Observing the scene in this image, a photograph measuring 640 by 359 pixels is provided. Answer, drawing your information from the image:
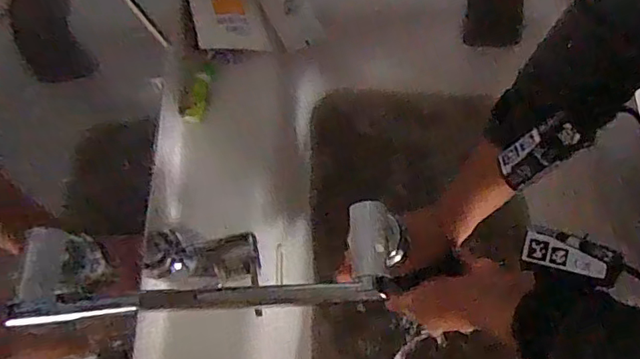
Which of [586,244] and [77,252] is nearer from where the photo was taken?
[586,244]

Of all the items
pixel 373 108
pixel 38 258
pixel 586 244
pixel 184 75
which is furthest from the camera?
pixel 373 108

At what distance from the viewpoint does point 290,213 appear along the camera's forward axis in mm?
592

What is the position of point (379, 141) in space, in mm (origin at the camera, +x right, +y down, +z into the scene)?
(77, -48, 642)

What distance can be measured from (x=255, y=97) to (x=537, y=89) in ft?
1.091

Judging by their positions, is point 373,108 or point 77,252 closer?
point 77,252

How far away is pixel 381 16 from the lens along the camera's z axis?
24.15 inches

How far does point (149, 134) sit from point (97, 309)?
295 millimetres

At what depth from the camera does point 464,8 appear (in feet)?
1.955

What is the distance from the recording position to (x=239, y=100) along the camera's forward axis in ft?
2.000

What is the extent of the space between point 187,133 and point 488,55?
0.362 m

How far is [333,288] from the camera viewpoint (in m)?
0.356

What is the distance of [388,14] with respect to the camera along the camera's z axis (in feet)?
2.011

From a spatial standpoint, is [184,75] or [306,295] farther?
[184,75]

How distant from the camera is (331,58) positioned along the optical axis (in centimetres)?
62.2

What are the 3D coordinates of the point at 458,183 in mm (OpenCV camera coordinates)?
(128, 3, 459)

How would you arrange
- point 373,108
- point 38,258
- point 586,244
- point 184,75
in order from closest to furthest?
point 586,244 < point 38,258 < point 184,75 < point 373,108

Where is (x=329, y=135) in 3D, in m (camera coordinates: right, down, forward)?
(0.015, -0.054, 0.637)

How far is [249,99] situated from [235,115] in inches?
0.93

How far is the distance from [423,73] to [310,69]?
139mm

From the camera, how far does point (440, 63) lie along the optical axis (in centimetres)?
63.0

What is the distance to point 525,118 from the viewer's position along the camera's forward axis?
403 millimetres

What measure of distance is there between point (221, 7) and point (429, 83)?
10.13 inches
